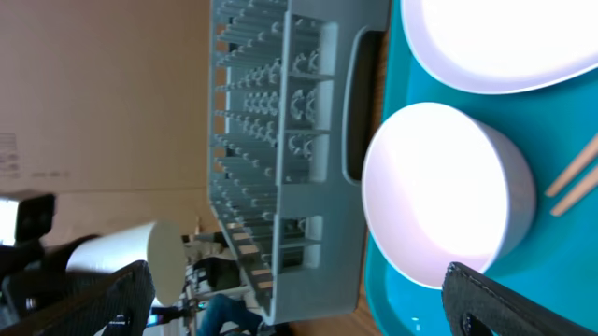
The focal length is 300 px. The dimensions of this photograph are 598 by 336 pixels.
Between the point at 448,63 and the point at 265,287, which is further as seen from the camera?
the point at 265,287

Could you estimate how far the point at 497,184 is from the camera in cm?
19.5

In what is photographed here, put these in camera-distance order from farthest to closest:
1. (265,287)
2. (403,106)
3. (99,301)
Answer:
(265,287) > (403,106) > (99,301)

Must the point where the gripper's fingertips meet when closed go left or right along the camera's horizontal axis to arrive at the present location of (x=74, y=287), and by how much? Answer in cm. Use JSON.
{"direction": "left", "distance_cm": 18.2}

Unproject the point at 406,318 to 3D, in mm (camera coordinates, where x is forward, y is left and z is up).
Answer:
(275, -101, -139)

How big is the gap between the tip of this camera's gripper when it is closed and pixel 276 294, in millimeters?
239

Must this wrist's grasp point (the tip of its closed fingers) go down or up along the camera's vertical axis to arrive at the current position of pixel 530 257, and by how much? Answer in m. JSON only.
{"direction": "down", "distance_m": 0.020}

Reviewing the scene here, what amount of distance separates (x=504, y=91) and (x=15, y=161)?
97.9 centimetres

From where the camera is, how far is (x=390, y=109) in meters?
0.28

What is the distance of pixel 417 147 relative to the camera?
0.23 metres

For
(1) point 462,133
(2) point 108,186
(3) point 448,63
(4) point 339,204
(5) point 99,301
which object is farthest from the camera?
(2) point 108,186

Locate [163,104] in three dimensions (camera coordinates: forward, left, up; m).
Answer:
(0.830, 0.364, 0.172)

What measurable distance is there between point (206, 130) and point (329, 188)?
0.67 metres

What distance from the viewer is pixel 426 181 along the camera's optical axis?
0.24 m

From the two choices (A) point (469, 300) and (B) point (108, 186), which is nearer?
(A) point (469, 300)

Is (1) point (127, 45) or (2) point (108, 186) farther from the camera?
(2) point (108, 186)

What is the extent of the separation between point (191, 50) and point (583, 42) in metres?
0.84

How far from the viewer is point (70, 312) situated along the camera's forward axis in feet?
0.21

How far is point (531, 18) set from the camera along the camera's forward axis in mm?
178

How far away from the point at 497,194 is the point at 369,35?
188 millimetres

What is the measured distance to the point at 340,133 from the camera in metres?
0.30

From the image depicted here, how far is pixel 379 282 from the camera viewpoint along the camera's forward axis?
0.30m

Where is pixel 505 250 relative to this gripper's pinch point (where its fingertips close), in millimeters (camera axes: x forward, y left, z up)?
(67, -113, -11)

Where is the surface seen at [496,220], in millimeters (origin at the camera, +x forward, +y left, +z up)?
(196, -131, -35)

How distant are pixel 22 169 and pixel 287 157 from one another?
80.1 cm

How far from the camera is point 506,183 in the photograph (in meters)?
0.15

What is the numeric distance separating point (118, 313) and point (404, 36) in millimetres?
279
